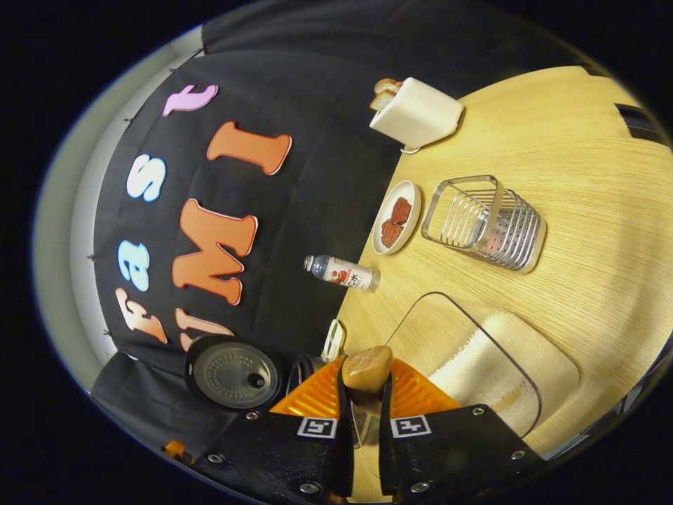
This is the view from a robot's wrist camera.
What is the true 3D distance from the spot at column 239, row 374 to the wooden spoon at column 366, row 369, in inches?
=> 18
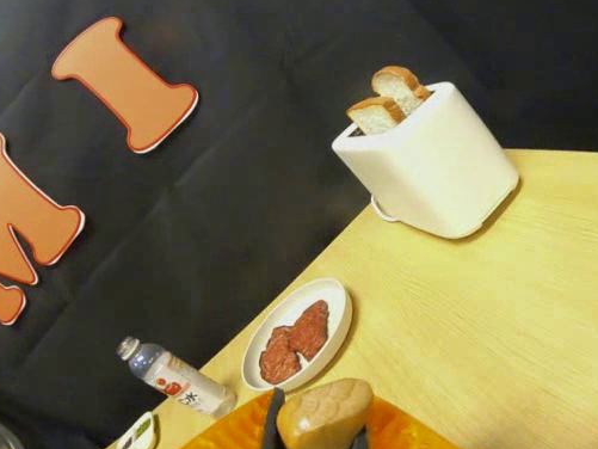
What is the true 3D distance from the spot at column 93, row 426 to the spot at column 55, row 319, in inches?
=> 15
